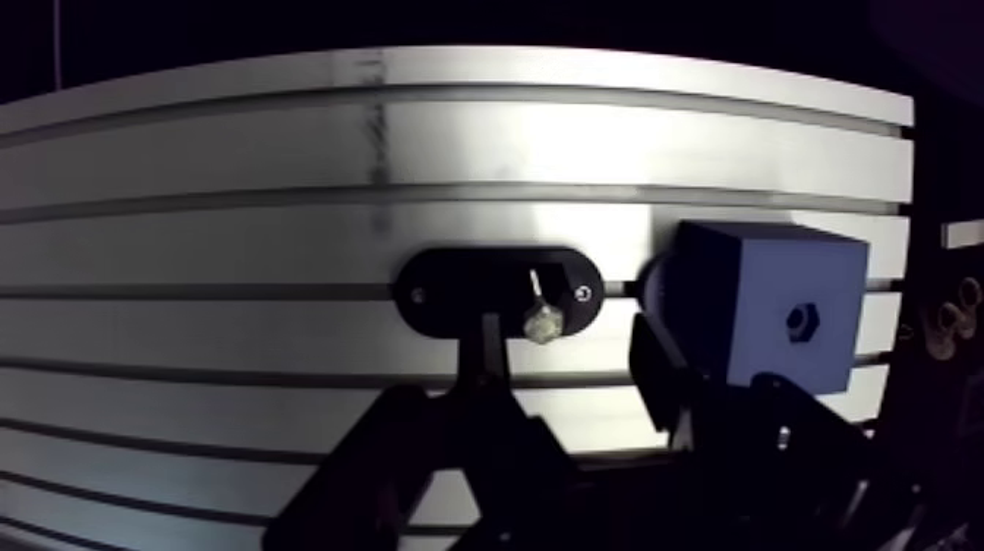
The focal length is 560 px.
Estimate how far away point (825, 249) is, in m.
0.212
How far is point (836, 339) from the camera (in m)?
0.220
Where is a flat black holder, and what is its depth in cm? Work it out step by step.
Location: (438, 289)
Edge pixels: (391, 293), (605, 293)
Apparent size = 605 - 391 = 214 px
Actual size ≈ 10.6 cm
Distance = focal length · actual size / apparent size = 560 · 10.6 / 214 = 27.7 cm
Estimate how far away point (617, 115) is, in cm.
26.8
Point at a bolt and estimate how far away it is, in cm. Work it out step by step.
Location: (539, 314)
Edge pixels: (535, 342), (555, 308)
Apparent size = √((555 - 535)² + (342 - 308)²) = 39 px
Actual size ≈ 1.7 cm
Distance = focal length · actual size / apparent size = 560 · 1.7 / 39 = 24.4 cm
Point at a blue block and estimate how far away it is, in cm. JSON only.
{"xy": [760, 293], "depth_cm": 21.5}
